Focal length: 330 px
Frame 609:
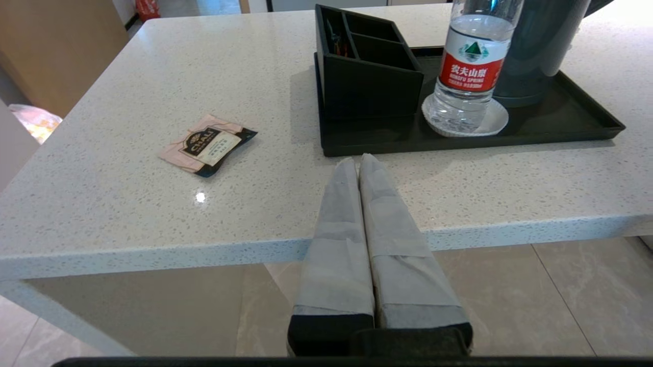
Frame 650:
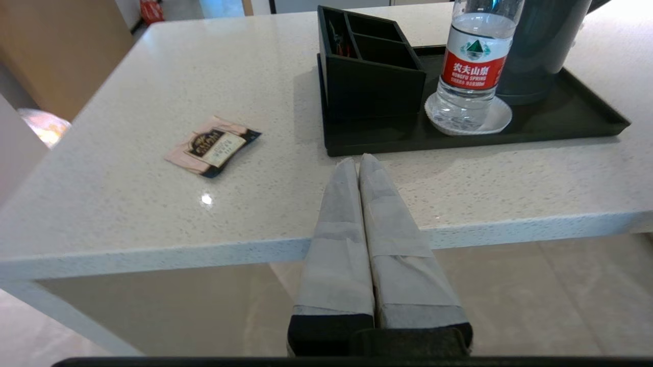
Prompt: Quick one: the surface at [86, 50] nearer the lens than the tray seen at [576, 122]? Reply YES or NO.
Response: NO.

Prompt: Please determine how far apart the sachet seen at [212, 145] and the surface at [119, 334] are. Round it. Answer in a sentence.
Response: It comes to 12in.

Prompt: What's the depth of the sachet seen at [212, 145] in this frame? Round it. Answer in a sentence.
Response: I'd say 16in.

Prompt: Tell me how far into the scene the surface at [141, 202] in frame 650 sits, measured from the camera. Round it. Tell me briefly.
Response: Close to 14in.

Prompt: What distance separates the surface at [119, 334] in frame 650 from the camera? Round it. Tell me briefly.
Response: Roughly 18in from the viewpoint.

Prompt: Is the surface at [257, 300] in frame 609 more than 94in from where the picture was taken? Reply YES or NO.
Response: NO.

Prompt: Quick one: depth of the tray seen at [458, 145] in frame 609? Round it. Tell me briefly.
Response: Approximately 15in.

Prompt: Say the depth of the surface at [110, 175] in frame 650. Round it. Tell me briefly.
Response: Estimated at 15in.

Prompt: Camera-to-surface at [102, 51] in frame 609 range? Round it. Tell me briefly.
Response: Around 88in.

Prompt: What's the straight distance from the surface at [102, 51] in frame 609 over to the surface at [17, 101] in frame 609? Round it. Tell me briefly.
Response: Somewhere around 31in.

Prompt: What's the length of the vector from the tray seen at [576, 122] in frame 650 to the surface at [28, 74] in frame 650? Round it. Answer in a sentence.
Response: My estimate is 85in.

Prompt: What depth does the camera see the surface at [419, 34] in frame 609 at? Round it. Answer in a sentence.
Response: It's about 25in away.

